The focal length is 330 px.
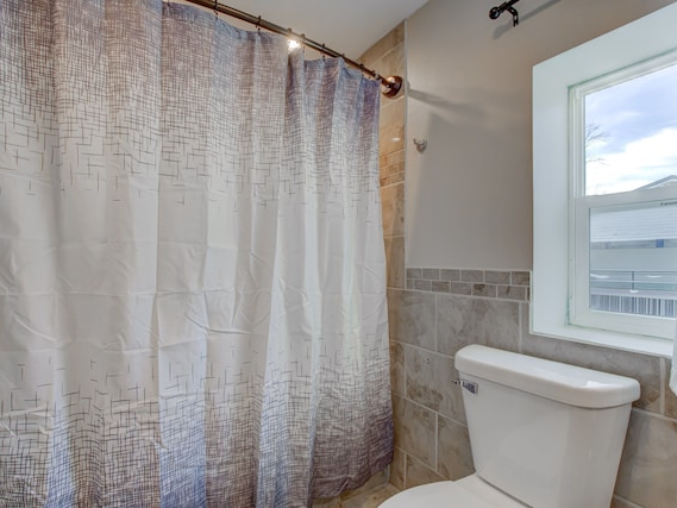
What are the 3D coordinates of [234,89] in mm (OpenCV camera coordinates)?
(-366, -577, 1138)

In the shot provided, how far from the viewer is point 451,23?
4.29 feet

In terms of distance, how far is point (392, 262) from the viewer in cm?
154

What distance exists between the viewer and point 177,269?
1000 mm

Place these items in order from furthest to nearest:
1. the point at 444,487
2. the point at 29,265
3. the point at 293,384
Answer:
the point at 293,384 → the point at 444,487 → the point at 29,265

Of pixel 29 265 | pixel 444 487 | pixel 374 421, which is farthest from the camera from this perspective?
pixel 374 421

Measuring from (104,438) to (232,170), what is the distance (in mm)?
890

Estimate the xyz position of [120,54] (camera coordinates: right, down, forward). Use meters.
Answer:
(-0.62, -0.57, 0.91)

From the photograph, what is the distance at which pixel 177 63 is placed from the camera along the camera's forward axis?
3.33 feet

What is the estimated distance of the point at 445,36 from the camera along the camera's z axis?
133 cm

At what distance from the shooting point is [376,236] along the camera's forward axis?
1.43 metres

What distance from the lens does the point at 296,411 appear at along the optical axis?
1208mm

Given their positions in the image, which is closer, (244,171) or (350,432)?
(244,171)

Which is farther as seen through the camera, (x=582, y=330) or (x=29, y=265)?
(x=582, y=330)

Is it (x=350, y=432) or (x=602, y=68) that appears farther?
(x=350, y=432)

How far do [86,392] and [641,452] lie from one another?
147 cm

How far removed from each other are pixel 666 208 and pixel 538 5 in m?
0.72

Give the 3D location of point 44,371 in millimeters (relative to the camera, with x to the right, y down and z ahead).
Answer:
(-781, 313, 838)

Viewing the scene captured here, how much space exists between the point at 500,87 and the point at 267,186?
873mm

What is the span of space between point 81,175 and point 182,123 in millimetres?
327

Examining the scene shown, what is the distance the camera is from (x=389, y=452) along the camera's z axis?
1.47 metres

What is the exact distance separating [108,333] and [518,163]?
135 cm

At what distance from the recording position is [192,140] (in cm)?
103
